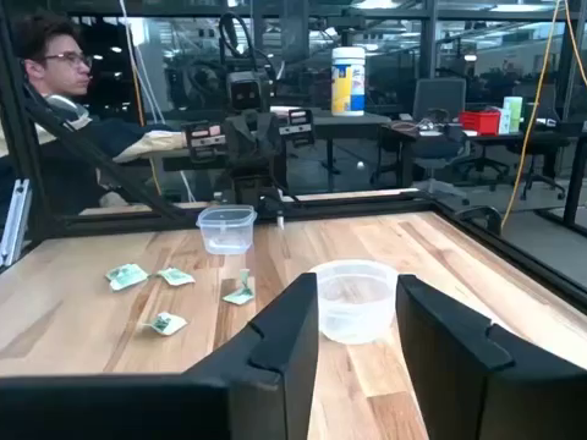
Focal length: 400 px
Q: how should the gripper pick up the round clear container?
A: grip it gently by the rim or sides so the thin plastic doesn't bend or crack.
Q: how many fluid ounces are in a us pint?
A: there are 16 us fluid ounces in a us pint.
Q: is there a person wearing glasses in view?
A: yes, there's a person with glasses on the left side.
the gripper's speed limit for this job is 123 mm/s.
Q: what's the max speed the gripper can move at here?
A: 123 mm/s
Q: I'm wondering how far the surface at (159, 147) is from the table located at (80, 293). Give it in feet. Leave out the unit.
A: 2.7
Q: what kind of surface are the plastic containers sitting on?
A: a light wooden tabletop
